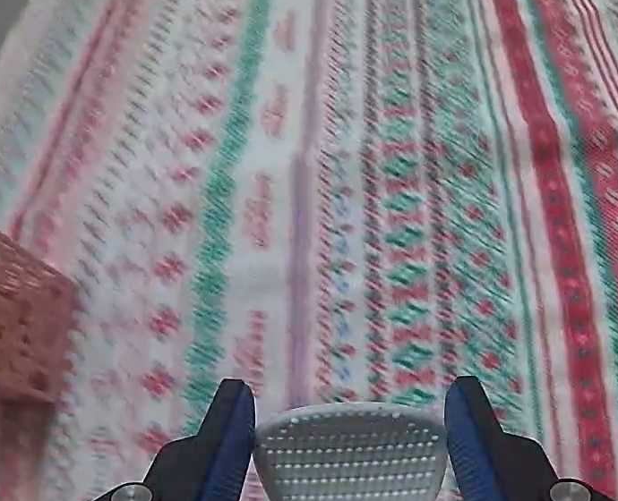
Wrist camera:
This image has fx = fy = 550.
Input: Give a pixel on a striped patterned cloth, and its distance along the optical axis in mm. Not visible? Then just say 'absent'.
Output: (438, 161), 247 mm
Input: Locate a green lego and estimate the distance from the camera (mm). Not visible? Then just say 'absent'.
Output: absent
Input: Where in the image do you see the white rice paddle, and how far from the camera (in mm)? Not visible? Then just say 'absent'.
Output: (351, 486), 118 mm
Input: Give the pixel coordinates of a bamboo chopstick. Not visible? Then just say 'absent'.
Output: absent
